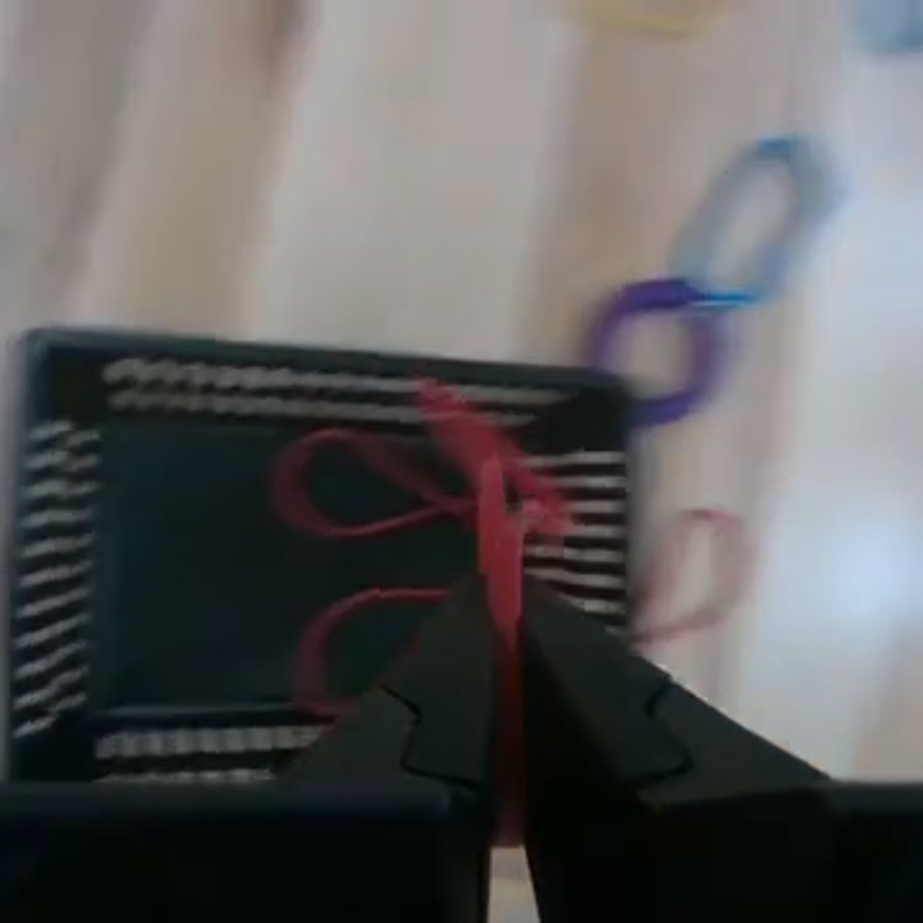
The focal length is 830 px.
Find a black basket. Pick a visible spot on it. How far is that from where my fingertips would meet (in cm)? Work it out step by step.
Where the fingertips would meet: pixel (502, 614), depth ≈ 11.0 cm
Black basket: pixel (173, 585), depth ≈ 23.5 cm
Forward = object depth − fingertip depth = 23.5 − 11.0 = 12.5 cm
Right of the fingertips ≈ -8.2 cm
Down from the fingertips ≈ 1.4 cm
Straight-line distance = √(forward² + right² + down²) = √(12.5² + (-8.2)² + 1.4²) = 15.0 cm
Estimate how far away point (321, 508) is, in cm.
24.9
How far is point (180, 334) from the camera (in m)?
0.240
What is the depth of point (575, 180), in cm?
27.9
